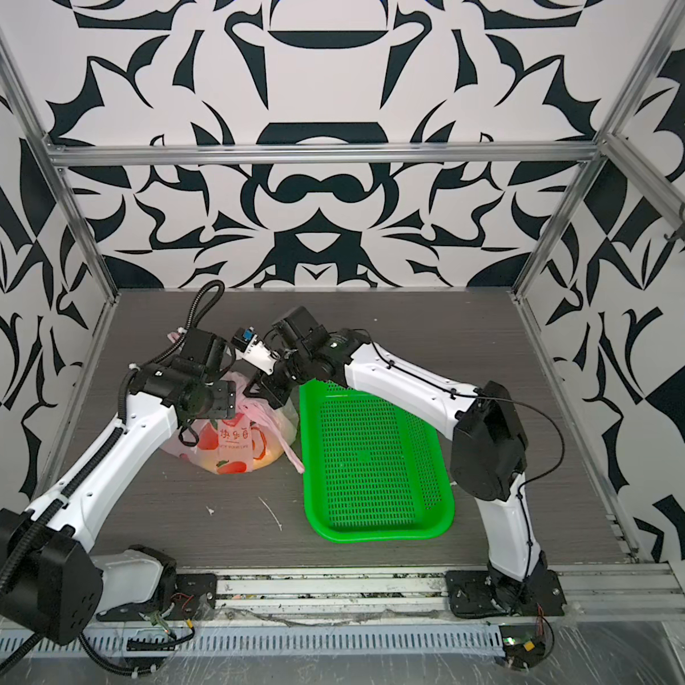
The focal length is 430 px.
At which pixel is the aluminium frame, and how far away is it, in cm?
(631, 591), 77.8 cm
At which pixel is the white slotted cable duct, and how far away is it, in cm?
(431, 639), 71.8 cm
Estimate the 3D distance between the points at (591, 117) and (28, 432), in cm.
137.0
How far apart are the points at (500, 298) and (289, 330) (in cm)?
82.7
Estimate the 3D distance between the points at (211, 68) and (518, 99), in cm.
62.2
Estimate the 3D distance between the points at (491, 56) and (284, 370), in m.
0.72
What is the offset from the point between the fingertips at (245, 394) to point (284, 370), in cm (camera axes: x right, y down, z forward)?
7.8, -5.4, -9.2
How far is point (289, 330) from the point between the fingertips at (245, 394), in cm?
20.3
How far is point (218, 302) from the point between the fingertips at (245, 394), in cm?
21.1
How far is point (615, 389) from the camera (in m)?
0.92
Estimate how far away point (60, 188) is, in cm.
101.1
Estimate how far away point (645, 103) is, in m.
0.85
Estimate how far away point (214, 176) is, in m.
1.02
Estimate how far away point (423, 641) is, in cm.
71.6
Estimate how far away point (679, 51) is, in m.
0.78
